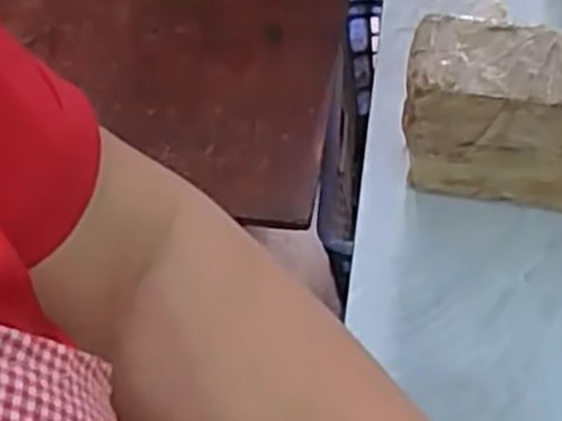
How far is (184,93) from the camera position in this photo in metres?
0.81

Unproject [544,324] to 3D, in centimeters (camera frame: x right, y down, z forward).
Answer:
(13.3, 5.8, 42.0)

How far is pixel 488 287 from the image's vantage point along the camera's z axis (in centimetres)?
43.2

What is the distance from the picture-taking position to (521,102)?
361mm

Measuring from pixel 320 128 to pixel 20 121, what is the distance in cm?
53.0

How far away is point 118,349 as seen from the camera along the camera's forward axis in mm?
309

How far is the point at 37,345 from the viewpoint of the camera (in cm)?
23.1

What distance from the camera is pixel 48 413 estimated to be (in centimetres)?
22.7

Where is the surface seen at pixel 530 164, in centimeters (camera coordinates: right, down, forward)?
(11.9, -2.2, 40.1)

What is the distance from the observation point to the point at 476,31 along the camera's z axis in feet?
1.24

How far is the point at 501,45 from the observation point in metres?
0.37

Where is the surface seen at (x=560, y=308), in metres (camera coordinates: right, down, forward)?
(0.142, 0.050, 0.423)

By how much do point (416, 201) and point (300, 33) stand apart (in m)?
0.39

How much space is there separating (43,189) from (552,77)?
0.22 m

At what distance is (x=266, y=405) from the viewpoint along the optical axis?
12.06 inches
